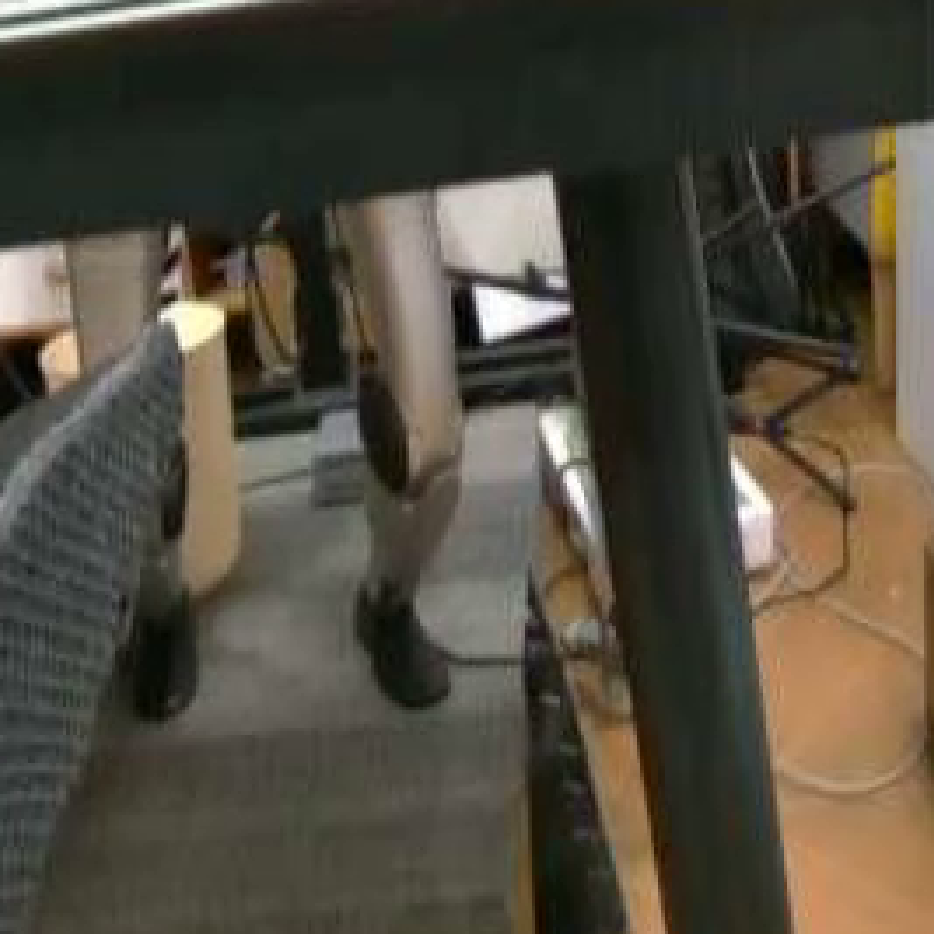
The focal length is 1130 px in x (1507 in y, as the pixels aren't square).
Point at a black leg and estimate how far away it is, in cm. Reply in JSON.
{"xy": [634, 222], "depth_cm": 34.5}
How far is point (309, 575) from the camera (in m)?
1.53
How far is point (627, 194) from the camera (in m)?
0.34
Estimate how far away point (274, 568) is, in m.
1.55
